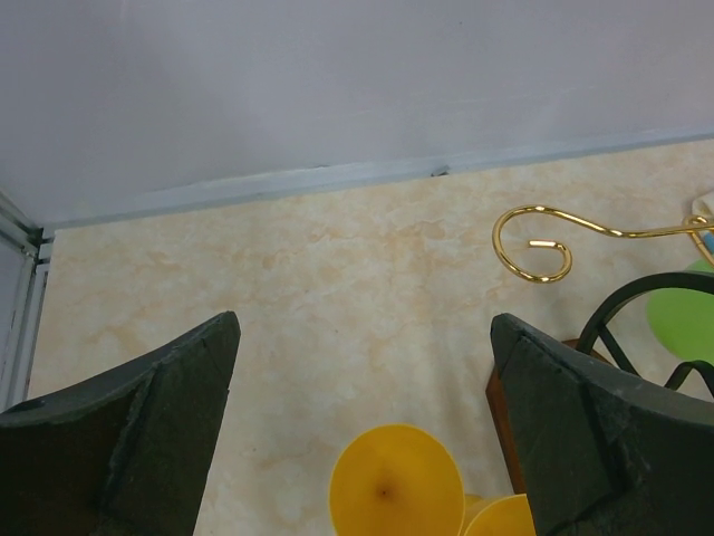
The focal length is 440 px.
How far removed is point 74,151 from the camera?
0.479 metres

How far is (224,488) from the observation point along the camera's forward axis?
408 millimetres

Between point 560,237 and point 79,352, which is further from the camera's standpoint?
point 560,237

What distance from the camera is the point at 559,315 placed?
1.587ft

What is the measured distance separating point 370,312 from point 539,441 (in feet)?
1.245

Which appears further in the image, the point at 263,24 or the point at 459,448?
the point at 459,448

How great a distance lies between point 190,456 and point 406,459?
23.2cm

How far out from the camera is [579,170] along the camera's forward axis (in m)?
0.574

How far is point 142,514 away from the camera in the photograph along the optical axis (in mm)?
87

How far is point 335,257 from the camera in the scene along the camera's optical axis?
0.518m

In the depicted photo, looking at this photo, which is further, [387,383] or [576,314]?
[576,314]

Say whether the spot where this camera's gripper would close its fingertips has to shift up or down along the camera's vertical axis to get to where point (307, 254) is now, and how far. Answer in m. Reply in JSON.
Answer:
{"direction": "up", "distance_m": 0.037}

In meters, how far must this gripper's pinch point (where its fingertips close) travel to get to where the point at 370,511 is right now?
0.212

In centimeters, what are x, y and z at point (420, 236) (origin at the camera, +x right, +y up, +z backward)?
(7.0, 3.9, -53.0)

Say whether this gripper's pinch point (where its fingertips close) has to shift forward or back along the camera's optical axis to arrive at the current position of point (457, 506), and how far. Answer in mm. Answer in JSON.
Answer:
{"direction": "forward", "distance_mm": 112}

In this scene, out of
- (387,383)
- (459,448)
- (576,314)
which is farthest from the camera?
(576,314)

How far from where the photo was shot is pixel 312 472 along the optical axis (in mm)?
414

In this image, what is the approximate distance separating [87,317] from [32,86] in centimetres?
23.9

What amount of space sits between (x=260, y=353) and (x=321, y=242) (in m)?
0.148

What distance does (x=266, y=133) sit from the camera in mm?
506

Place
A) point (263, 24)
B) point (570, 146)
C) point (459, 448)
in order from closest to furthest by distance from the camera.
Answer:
point (263, 24) < point (459, 448) < point (570, 146)

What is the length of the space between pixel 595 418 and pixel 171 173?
552 mm

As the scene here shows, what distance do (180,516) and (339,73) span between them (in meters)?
0.436

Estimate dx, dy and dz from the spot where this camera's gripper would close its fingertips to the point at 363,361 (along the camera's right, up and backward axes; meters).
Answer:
(0.000, -0.079, -0.313)

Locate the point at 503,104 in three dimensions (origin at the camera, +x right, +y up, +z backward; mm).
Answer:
(170, 198, -524)

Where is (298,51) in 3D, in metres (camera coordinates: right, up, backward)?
(-0.063, 0.211, -0.422)

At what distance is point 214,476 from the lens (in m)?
0.412
